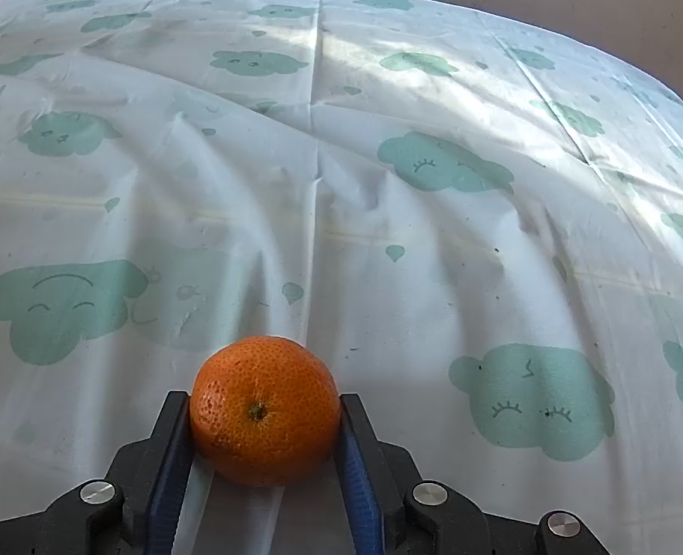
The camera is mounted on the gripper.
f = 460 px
Prompt: What's the z-distance of the spot at pixel (356, 399) from the camera, in inches? Answer in JSON.
Response: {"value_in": 4.6}

Prompt: So how far away from us is the spot at pixel (584, 244) in this picture, in inches? Answer in JSON.
Response: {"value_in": 8.0}

Prompt: What's farther from the viewpoint: the spot at pixel (266, 428) or the spot at pixel (105, 522)? Answer in JSON.
Response: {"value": "spot at pixel (266, 428)"}

Prompt: Okay, the spot at pixel (532, 436) versus the spot at pixel (6, 204): which one's closer to the camera? Answer in JSON.
Response: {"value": "spot at pixel (532, 436)"}

Prompt: Estimate the distance between the camera and the spot at pixel (339, 35). Answer in inches. Answer in JSON.
Response: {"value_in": 13.3}

Prompt: need distance the spot at pixel (532, 436) to the spot at pixel (105, 522)
Answer in inches. Answer in JSON.
Response: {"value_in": 4.9}

Prompt: how far the spot at pixel (356, 399) from the spot at pixel (339, 35)
Answer in inches. Answer in JSON.
Response: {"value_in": 12.5}

